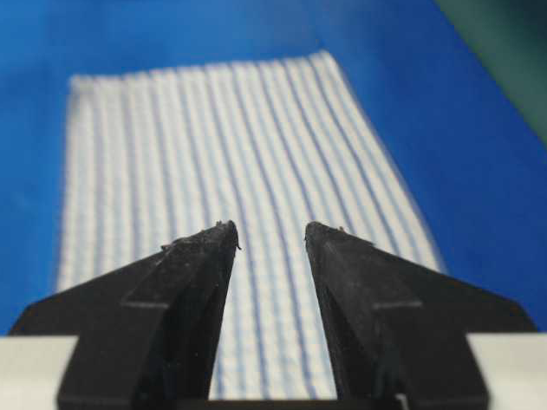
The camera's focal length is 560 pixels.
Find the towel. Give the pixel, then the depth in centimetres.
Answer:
(231,172), 43.0 centimeters
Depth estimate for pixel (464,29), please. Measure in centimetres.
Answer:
54.5
